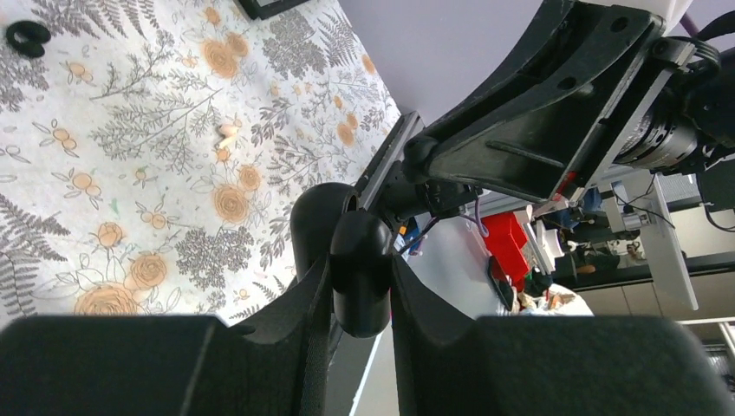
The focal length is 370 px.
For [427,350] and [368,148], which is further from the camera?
[368,148]

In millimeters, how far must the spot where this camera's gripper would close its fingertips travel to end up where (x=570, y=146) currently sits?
133

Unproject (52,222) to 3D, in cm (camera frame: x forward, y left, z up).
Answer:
(25.5, 21.9, -0.7)

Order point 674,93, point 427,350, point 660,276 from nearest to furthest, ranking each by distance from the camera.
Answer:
point 427,350 → point 674,93 → point 660,276

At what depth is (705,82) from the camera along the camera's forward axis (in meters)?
0.21

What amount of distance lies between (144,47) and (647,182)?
1026 millimetres

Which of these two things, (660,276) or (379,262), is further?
(660,276)

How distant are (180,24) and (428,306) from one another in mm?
427

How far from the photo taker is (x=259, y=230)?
0.40 metres

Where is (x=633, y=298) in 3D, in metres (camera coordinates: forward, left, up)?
(4.014, -2.872, -0.944)

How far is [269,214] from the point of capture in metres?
0.42

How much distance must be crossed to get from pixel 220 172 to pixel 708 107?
15.16 inches

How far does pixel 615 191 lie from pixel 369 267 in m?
1.00

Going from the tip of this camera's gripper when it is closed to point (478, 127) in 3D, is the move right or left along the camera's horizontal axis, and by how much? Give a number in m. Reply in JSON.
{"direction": "right", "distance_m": 0.057}

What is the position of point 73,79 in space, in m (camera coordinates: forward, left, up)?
(0.291, 0.234, 0.105)

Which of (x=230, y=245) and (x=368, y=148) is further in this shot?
(x=368, y=148)

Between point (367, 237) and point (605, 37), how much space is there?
0.15 m

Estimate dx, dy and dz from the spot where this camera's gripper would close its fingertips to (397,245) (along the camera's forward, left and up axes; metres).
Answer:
(0.470, -0.049, -0.037)

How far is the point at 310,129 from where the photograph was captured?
20.54 inches

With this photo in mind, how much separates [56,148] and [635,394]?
13.82 inches

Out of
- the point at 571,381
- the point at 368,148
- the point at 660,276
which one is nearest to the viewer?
the point at 571,381

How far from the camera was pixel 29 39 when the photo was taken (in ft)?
0.89

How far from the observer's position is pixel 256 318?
0.273 feet

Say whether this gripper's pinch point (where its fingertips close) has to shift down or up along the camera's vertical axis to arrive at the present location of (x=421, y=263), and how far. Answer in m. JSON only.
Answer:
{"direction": "down", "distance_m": 0.074}

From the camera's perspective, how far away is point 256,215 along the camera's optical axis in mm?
401

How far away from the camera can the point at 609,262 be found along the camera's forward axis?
3.99 metres

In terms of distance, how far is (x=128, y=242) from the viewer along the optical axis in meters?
0.29
